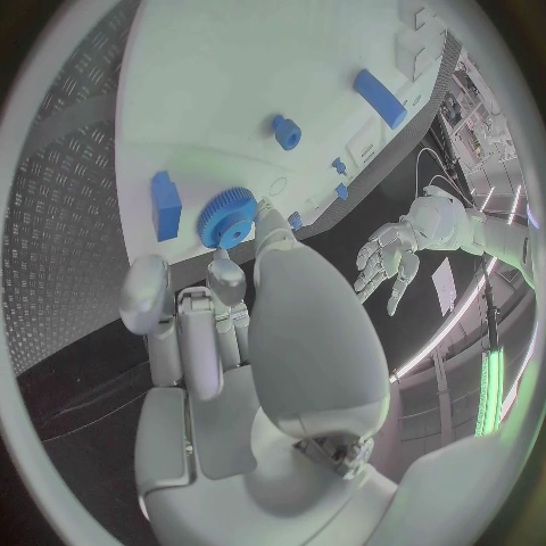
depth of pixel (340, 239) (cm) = 96
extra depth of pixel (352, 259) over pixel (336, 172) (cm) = 73
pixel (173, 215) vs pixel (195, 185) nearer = pixel (173, 215)
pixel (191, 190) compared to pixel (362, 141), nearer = pixel (191, 190)
